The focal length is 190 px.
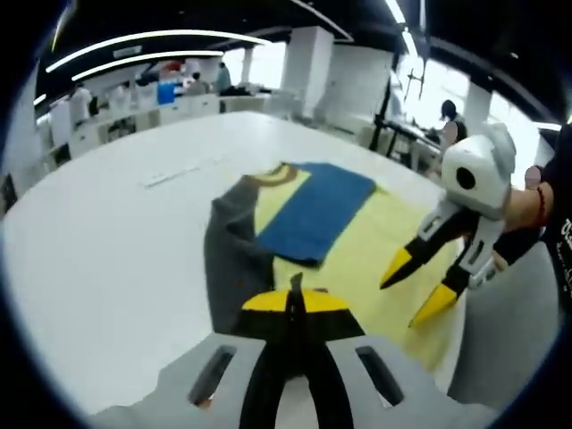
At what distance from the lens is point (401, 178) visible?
0.521 metres

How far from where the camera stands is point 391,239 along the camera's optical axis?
276 mm

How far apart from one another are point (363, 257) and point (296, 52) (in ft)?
16.025

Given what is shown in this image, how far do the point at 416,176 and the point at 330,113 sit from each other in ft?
13.428

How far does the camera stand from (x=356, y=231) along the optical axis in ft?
0.929

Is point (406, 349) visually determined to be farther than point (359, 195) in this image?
No

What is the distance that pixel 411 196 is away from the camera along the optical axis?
42.8 centimetres

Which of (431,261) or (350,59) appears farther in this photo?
(350,59)

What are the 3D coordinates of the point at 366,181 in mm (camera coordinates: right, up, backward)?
(167, 66, -406)

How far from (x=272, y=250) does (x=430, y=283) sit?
0.746 ft

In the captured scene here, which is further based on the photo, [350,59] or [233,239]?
[350,59]

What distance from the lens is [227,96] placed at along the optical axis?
84.55 inches

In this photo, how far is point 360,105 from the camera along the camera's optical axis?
3675 millimetres

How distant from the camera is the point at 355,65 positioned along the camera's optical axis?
3.278 metres

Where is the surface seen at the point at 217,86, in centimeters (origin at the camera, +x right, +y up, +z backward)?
(-162.8, 268.1, -320.5)

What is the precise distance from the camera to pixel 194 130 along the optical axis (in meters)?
0.644

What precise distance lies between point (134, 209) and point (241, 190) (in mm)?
205

